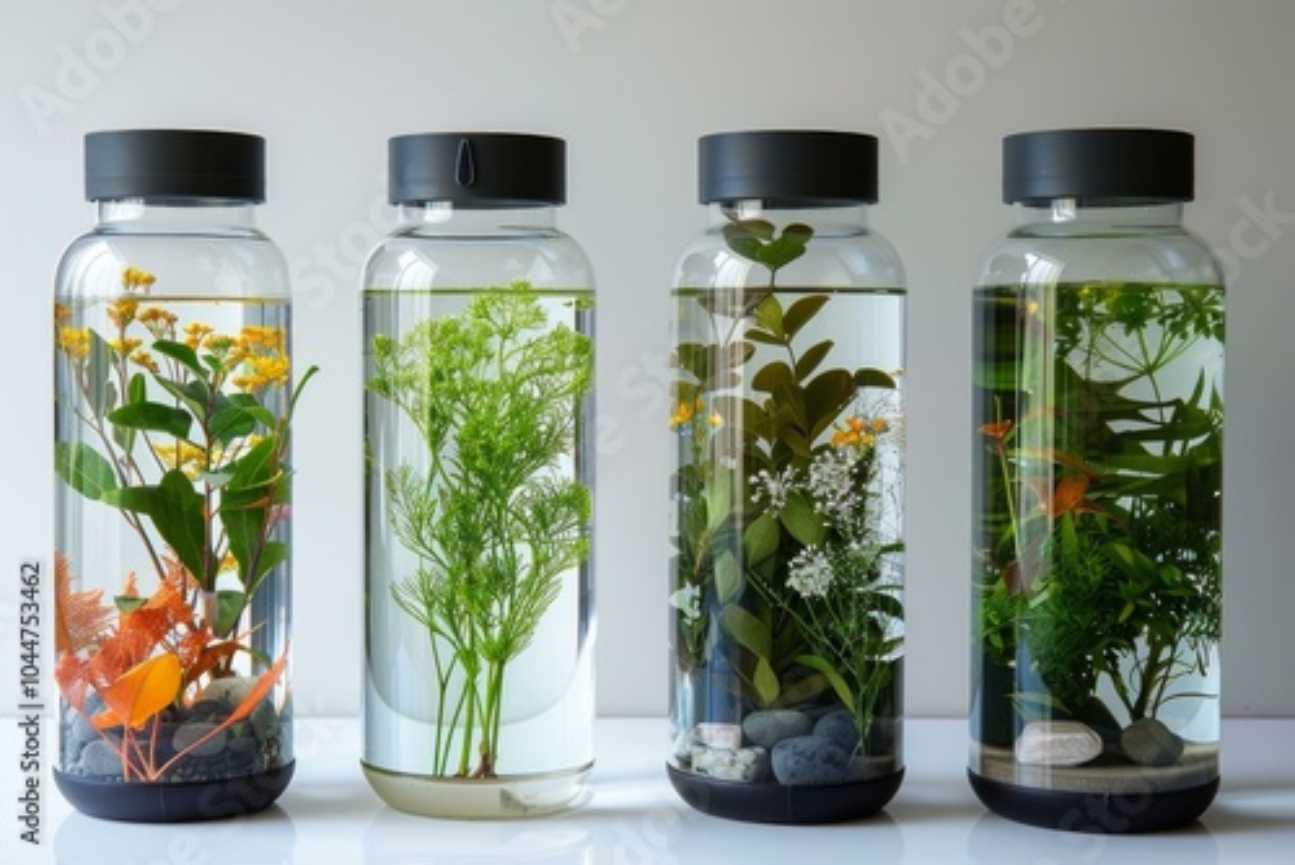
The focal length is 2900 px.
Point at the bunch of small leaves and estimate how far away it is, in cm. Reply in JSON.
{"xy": [747, 527], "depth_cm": 100.5}
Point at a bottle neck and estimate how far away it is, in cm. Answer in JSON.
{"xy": [1102, 216], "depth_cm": 101.1}
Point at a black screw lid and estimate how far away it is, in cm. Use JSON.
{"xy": [1099, 167], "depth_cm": 98.3}
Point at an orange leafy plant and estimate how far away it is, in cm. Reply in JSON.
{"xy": [143, 664], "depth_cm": 99.1}
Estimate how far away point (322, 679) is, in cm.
118.3
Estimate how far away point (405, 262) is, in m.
1.013
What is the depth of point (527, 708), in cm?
101.5
